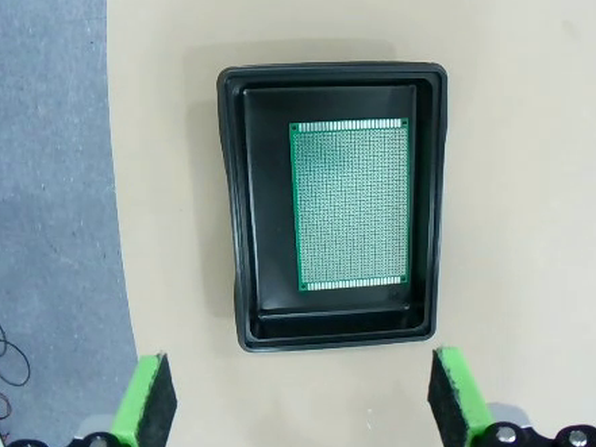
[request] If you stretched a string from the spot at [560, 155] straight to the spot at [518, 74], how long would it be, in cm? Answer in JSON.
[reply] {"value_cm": 7.2}
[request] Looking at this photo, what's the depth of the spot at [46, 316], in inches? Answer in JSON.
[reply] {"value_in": 51.0}
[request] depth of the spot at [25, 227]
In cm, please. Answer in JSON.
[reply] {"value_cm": 120.8}
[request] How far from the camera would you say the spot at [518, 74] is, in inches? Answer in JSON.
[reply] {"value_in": 12.2}
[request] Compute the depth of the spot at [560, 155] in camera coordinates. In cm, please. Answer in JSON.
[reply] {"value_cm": 33.0}
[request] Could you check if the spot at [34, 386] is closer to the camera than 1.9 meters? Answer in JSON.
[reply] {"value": true}
